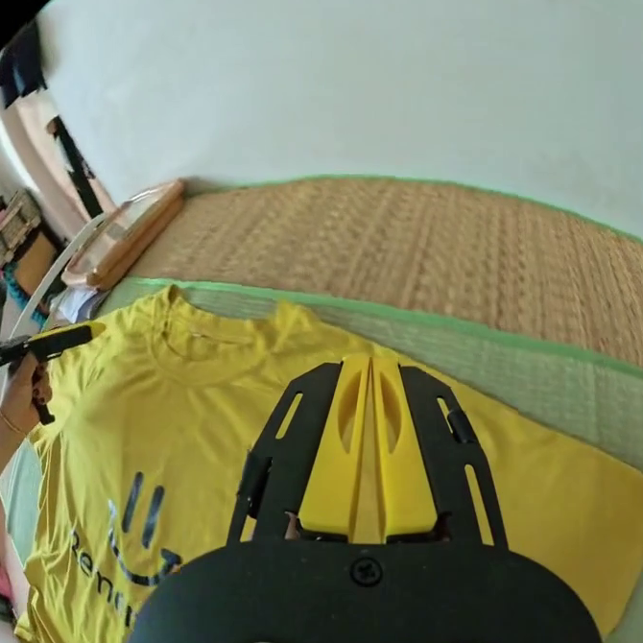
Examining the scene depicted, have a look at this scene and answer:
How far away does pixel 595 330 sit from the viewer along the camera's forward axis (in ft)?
0.644

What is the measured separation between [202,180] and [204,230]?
231mm

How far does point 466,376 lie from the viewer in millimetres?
217

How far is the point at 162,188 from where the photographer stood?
2.120 ft

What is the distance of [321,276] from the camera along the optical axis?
0.344 metres

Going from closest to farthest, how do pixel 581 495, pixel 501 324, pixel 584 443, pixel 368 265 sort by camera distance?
pixel 581 495 < pixel 584 443 < pixel 501 324 < pixel 368 265

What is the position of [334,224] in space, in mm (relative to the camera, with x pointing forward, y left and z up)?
(401, -16, 148)

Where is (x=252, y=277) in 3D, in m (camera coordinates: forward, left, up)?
(0.384, 0.098, 0.063)

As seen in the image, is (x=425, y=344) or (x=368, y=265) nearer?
(x=425, y=344)

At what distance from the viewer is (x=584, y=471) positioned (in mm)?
127

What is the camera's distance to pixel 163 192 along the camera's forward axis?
2.018 ft

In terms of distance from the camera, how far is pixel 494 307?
250 mm

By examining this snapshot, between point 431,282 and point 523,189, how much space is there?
0.273m

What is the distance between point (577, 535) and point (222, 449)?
33.9 centimetres

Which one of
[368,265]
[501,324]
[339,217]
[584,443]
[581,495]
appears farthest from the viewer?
[339,217]

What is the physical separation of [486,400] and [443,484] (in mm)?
182

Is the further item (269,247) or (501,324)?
(269,247)

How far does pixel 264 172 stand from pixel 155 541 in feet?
2.157

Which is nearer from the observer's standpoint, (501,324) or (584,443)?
(584,443)

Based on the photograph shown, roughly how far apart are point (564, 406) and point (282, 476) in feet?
0.836

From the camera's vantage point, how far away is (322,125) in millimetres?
424

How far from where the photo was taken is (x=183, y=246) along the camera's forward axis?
1.699 ft

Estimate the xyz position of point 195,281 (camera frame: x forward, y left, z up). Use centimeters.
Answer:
(42.6, 20.8, 6.9)
